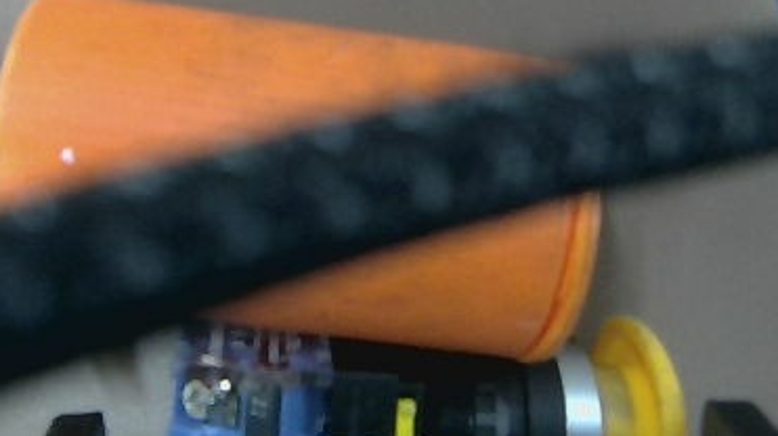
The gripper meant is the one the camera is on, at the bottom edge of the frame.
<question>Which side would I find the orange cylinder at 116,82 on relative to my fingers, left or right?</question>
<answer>left</answer>
